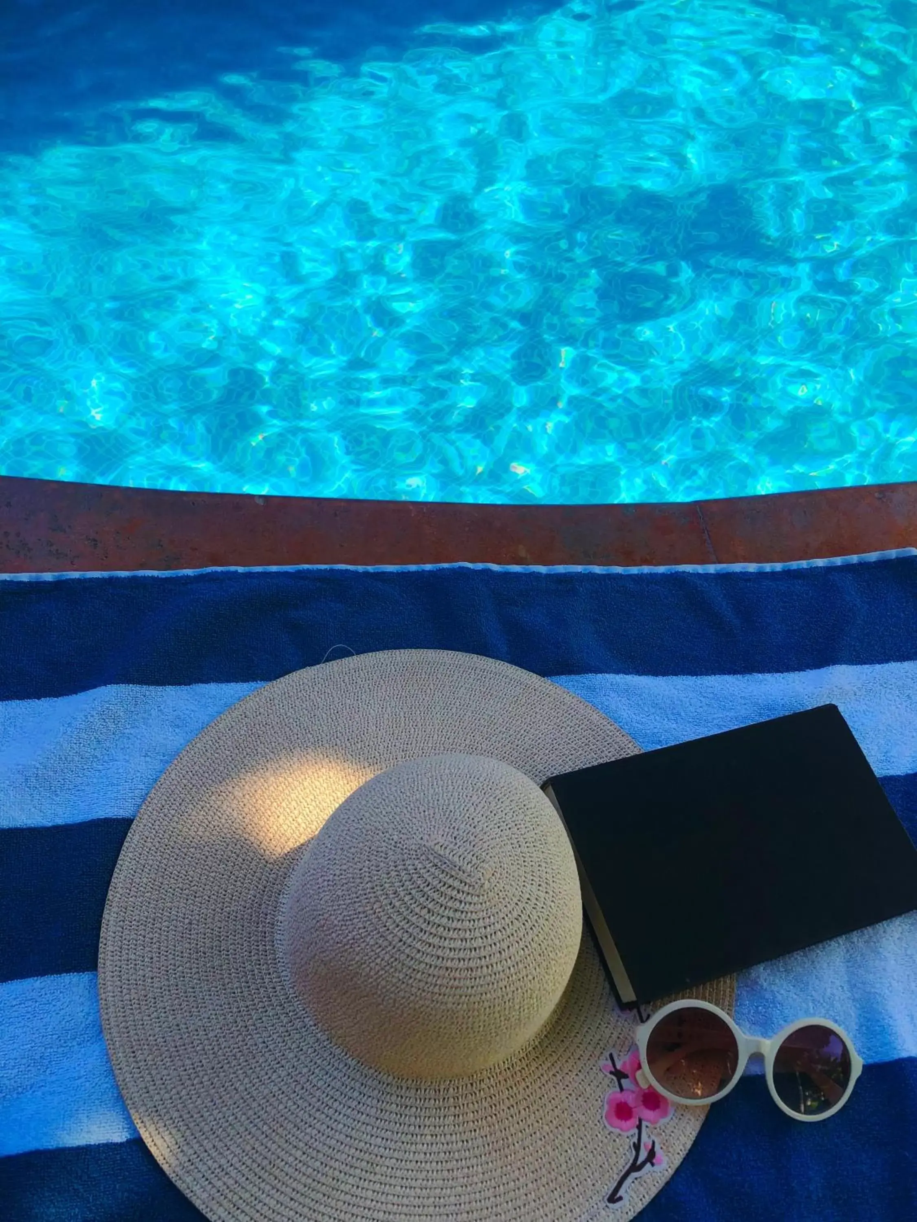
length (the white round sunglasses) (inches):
5.6
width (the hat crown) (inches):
7.4
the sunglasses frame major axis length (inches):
5.7
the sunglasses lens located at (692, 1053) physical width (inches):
2.3
